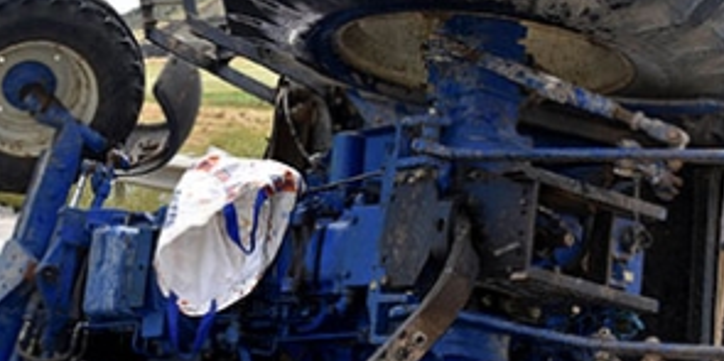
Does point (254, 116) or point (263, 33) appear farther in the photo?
point (254, 116)

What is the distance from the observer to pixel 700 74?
12.0 ft

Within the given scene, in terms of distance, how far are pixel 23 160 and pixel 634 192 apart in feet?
6.88

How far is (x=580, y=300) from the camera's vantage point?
3.80m

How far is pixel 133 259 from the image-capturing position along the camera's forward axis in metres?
4.44

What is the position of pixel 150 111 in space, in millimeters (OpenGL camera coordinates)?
(-708, 231, -5407)

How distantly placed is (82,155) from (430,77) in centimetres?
157

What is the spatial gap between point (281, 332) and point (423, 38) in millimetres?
894

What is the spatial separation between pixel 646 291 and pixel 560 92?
1.00 m

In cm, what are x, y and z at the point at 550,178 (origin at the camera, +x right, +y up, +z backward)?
(42, 0, -365)

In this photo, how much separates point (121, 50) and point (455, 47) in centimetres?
170

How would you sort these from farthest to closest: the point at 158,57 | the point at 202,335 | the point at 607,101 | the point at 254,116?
the point at 254,116 → the point at 158,57 → the point at 202,335 → the point at 607,101

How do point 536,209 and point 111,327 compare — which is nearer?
point 536,209

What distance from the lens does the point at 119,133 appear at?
5130 millimetres

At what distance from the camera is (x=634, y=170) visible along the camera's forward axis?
3809 millimetres

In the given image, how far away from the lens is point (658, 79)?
381cm

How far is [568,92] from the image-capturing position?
366cm

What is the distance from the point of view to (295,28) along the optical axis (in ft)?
13.6

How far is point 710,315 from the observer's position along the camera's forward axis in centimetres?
443

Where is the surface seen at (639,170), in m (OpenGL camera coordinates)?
(0.64, 0.02, -3.78)

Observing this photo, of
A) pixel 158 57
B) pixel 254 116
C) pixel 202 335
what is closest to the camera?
pixel 202 335

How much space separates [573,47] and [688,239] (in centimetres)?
80

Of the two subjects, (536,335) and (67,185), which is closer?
(536,335)
